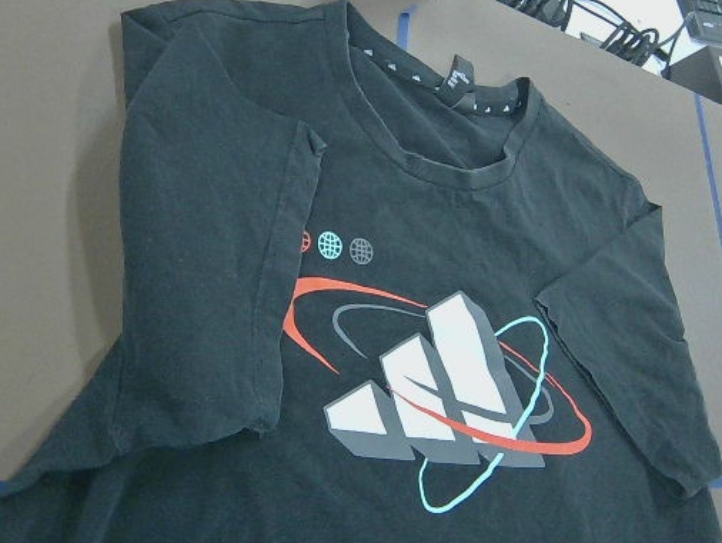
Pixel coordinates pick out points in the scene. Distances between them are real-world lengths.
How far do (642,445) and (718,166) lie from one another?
35.7cm

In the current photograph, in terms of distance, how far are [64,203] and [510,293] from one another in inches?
12.19

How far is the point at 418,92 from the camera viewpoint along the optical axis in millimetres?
495

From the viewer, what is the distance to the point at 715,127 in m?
0.737

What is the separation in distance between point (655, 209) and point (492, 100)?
197mm

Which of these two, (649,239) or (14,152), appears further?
(649,239)

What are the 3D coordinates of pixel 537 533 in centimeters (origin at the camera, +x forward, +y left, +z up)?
(44.9, -11.6, -17.2)

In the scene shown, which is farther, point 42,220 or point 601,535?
point 601,535

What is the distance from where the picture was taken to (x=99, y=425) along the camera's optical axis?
12.02 inches

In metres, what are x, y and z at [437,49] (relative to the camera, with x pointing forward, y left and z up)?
(0.522, -0.060, 0.175)

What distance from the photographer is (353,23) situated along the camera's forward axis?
0.471 metres

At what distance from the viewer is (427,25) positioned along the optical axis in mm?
522

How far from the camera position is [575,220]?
55.5 centimetres

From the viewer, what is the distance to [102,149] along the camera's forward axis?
353mm

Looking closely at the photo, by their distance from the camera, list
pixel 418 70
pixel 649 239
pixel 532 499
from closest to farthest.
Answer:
pixel 532 499 → pixel 418 70 → pixel 649 239

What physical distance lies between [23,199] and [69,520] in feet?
0.509

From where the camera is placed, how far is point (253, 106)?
0.406 meters

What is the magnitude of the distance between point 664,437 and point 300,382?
1.003 ft

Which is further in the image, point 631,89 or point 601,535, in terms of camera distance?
point 631,89

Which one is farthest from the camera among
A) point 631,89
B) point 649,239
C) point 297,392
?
point 631,89

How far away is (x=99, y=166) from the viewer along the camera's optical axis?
1.148ft

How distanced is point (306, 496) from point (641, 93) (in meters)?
0.529

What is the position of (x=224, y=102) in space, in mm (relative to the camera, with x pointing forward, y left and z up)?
(389, 81, 101)
